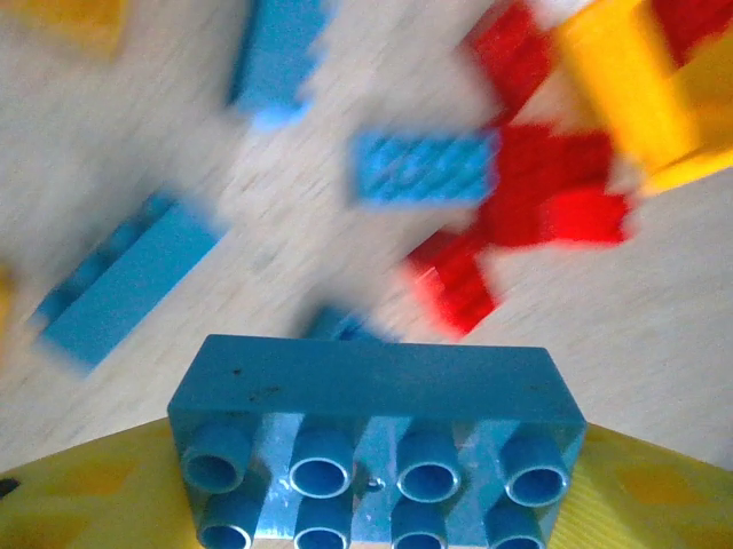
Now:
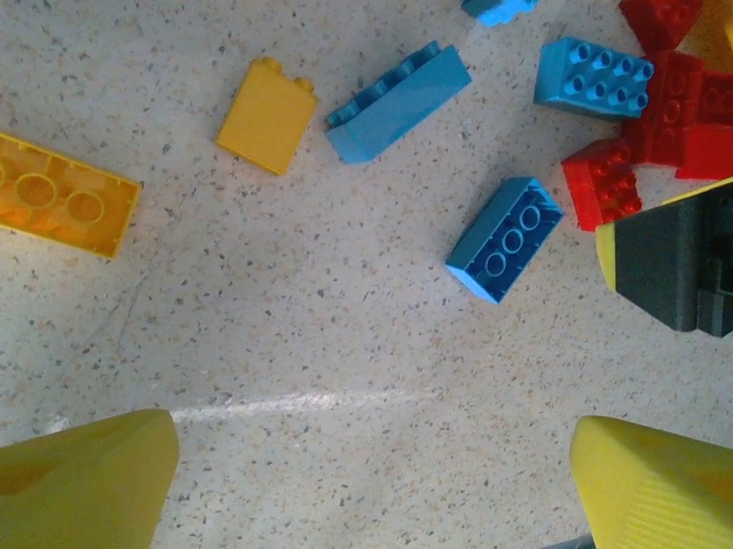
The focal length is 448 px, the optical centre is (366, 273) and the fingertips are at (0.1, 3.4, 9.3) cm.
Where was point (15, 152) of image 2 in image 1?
out of view
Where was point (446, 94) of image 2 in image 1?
[196, 253]
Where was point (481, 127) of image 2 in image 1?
[281, 251]
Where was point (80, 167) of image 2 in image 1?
out of view
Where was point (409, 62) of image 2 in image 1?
[126, 229]
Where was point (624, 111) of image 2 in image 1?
[463, 202]
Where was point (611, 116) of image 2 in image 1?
[449, 206]
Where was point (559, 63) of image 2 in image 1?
[363, 168]
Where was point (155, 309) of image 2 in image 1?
out of view
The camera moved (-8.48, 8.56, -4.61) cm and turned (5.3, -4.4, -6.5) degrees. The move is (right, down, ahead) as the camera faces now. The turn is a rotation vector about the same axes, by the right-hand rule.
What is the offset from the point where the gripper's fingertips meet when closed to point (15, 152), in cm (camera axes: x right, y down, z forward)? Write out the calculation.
In image 1: out of view, so can't triangulate
Depth ~ 15.9 cm
Right of the camera ~ -12.7 cm
Down from the camera ~ -4.4 cm
From the fingertips = (right, down, depth) - fingertips = (-12.7, -4.4, 15.9) - (0.1, 3.4, 9.3) = (-12.8, -7.8, 6.6) cm
If I closed now, would that point be between the fingertips? no
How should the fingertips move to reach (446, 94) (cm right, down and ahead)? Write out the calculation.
In image 1: (196, 253)
Lens distortion: small
Corrected for the turn = (196, 253) rotated by (-5.3, 4.4, 6.5) degrees = (235, 278)
Parallax in x = 235 - 446 = -211 px
Pixels from centre = 235 - 366 = -131 px
Depth = (focal length * move right - pixels from centre * move ahead) / parallax = (448 * (-8.48) - (-131) * (-4.61)) / (-211) = (-3799.04 - 603.91) / (-211) = -4402.95 / (-211) = 20.9 cm
Right of the camera ~ 3.7 cm
Down from the camera ~ -8.5 cm
From the fingertips = (right, down, depth) - fingertips = (3.7, -8.5, 20.9) - (0.1, 3.4, 9.3) = (3.6, -11.9, 11.6) cm
If I closed now, would that point be between the fingertips? no
